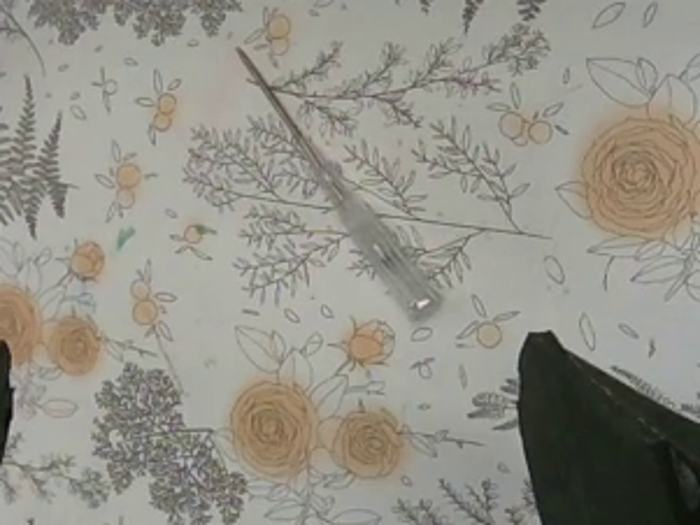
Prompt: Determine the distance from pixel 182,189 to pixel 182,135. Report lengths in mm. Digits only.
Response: 23

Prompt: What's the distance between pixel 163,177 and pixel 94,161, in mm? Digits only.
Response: 39

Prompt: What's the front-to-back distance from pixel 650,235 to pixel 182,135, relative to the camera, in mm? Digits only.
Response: 69

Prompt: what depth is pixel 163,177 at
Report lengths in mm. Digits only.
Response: 393

